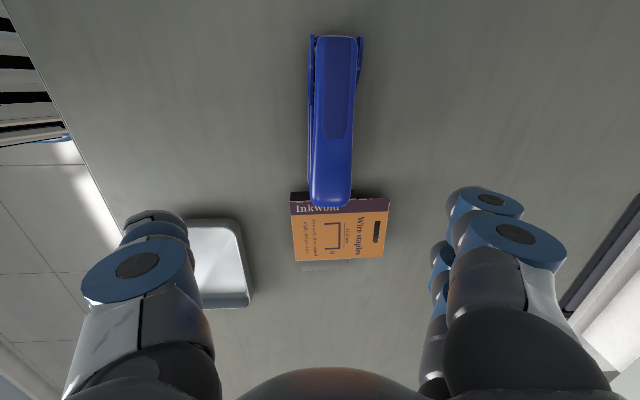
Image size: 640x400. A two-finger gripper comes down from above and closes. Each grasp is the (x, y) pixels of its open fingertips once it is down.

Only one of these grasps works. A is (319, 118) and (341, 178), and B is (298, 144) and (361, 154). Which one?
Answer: B

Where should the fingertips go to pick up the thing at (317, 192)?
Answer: [[298, 122], [363, 125]]

